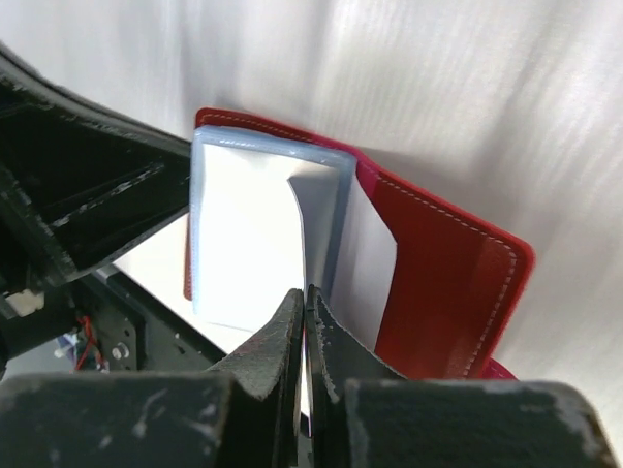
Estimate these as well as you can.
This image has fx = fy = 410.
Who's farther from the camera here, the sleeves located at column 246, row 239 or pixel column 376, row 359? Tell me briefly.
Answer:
The sleeves located at column 246, row 239 sits farther back.
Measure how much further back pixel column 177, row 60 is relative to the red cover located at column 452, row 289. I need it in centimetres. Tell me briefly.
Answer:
Roughly 5.8 cm farther from the camera.
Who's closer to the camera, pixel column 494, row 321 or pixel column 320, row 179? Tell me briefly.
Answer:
Pixel column 494, row 321 is nearer.
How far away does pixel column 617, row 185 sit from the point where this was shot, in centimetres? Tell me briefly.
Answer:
Depth: 11.5 cm.
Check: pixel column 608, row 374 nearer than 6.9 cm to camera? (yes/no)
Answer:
no
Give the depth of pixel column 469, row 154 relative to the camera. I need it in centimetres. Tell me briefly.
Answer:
About 13.7 cm from the camera.
